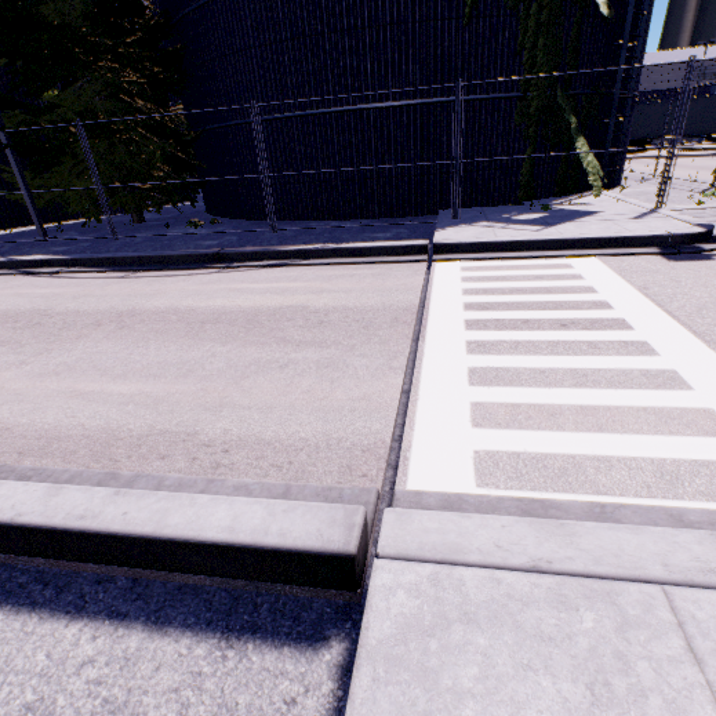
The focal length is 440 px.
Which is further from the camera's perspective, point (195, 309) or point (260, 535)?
point (195, 309)

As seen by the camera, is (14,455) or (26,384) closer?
(14,455)

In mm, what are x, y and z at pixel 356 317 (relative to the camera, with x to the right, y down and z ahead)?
(-14, -520, 6049)

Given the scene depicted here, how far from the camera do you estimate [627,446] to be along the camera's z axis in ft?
10.2

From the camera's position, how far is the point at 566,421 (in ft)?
11.3

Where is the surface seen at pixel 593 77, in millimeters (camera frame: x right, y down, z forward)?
(6980, -8209, 13441)

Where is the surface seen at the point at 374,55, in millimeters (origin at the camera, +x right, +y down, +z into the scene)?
(450, -7934, 12160)

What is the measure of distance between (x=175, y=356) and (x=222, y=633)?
12.0 ft

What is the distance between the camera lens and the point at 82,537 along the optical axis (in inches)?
95.5

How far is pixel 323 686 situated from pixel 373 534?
819mm

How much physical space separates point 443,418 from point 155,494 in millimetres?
2190

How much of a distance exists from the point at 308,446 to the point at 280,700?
1.71 metres

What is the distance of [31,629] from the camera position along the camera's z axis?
238cm

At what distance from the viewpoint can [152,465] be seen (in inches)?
131

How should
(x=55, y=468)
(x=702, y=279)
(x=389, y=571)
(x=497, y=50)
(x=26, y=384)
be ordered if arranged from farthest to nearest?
(x=497, y=50), (x=702, y=279), (x=26, y=384), (x=55, y=468), (x=389, y=571)

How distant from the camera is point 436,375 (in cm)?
432

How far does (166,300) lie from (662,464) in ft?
23.9

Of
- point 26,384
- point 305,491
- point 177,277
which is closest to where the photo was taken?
point 305,491

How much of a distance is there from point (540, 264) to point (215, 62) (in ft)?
40.3

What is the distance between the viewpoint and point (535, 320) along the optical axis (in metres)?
5.46

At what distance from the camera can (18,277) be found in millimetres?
10235

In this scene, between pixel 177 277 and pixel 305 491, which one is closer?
pixel 305 491

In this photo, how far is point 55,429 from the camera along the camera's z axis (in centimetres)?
394
